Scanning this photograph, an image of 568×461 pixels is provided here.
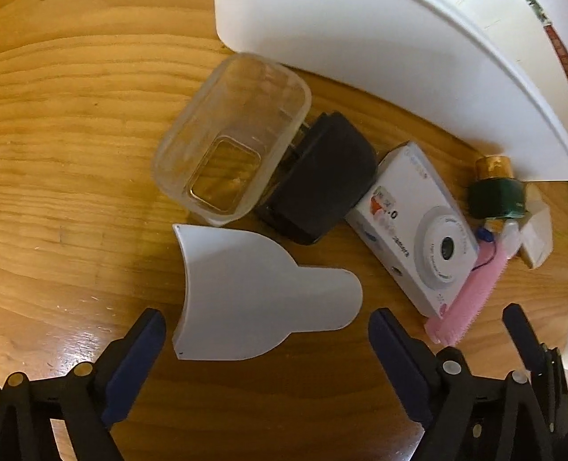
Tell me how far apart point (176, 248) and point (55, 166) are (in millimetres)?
81

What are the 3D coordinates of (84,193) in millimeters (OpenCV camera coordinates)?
(-97, -19, 106)

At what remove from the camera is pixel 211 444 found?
117 millimetres

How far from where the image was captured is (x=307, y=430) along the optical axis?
13.2 cm

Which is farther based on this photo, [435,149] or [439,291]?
[435,149]

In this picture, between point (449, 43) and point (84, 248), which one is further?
point (84, 248)

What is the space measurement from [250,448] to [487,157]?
246mm

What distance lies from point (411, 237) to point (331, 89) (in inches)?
3.60

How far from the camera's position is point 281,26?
94 millimetres

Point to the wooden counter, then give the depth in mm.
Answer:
(41,139), 97 mm

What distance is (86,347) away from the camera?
10.3 cm

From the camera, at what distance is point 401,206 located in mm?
124

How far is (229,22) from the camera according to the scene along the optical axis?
0.095 m

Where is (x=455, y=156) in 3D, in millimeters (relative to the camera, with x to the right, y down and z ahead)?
(125, -54, 164)

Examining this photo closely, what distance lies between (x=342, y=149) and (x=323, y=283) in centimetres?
5.8

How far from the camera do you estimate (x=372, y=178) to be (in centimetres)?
11.8

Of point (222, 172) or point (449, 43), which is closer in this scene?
point (449, 43)

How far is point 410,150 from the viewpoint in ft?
0.417
